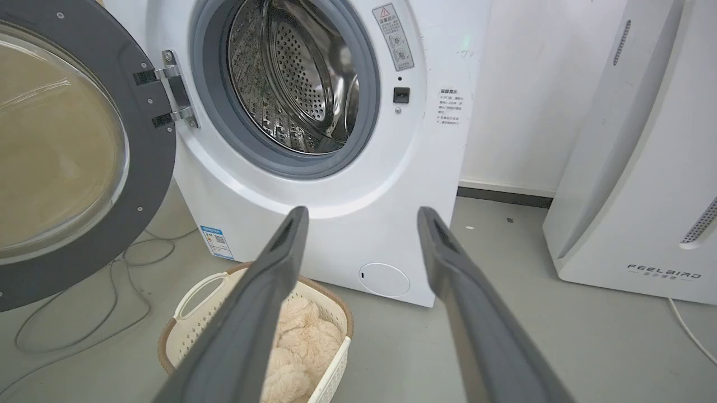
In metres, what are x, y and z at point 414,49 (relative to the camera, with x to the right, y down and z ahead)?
(0.072, -0.192, 0.352)

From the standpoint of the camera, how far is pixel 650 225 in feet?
1.693

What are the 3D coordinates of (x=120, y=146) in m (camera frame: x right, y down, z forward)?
(-0.382, -0.084, 0.432)

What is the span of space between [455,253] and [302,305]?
0.471 meters

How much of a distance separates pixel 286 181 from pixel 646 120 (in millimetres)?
656

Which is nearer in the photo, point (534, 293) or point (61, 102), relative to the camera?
point (61, 102)

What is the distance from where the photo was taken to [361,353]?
0.565 m

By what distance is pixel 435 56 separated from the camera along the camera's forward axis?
0.335 meters

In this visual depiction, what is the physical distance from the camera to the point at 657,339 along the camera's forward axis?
1.792 ft

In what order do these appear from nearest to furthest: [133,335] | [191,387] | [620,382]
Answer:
[191,387] < [620,382] < [133,335]

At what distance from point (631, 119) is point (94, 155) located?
0.891m

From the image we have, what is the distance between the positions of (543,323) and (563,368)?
99 mm

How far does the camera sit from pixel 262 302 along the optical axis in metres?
0.074

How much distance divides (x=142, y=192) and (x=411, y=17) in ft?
1.673

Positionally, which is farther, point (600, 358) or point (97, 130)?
point (600, 358)

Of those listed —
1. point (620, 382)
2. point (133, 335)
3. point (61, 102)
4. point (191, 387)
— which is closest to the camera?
point (191, 387)

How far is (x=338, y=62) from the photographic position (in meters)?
0.745

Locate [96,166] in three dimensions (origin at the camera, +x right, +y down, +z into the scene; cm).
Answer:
(-40.6, -5.0, 41.5)

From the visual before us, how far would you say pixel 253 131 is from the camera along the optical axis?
0.583 metres

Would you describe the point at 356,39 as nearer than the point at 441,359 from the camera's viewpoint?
Yes

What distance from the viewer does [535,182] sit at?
35.03 inches

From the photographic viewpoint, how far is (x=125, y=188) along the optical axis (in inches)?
17.66

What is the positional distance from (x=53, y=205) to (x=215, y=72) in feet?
1.075
